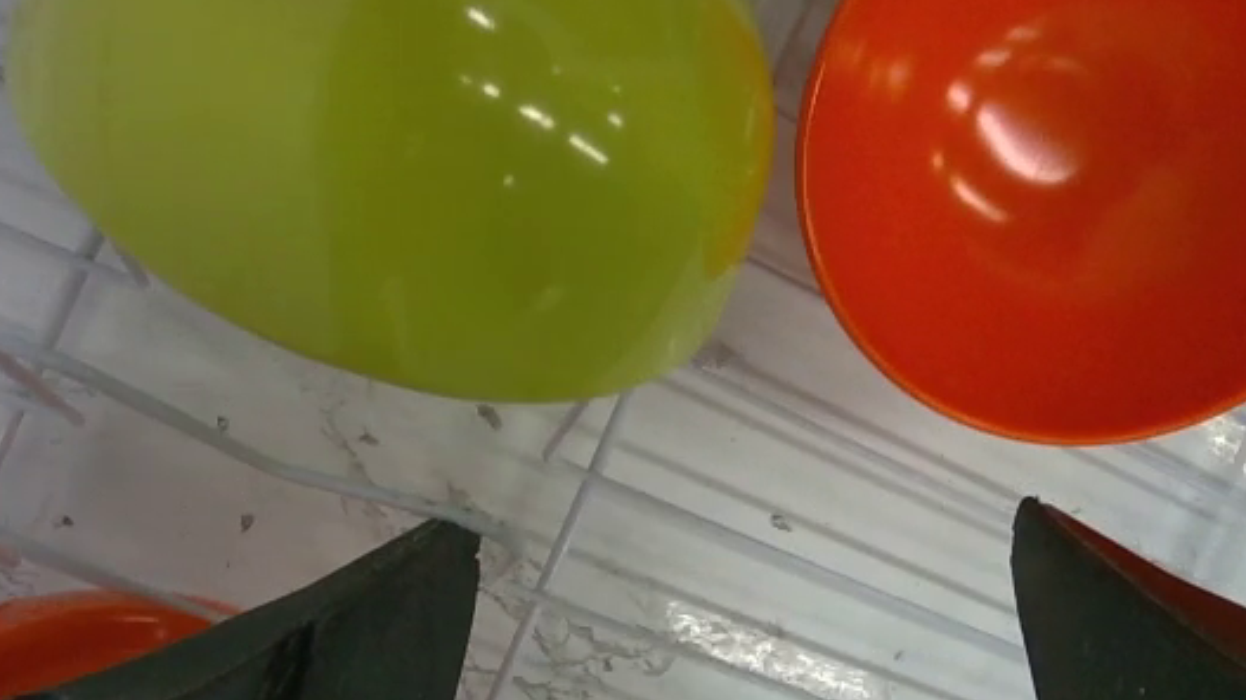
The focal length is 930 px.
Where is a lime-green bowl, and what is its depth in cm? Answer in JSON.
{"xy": [417, 100], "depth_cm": 10.9}
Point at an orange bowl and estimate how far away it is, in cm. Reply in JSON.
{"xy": [1121, 128], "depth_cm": 20.6}
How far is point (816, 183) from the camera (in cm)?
17.9
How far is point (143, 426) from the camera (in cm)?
20.6
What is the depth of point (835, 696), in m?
0.252
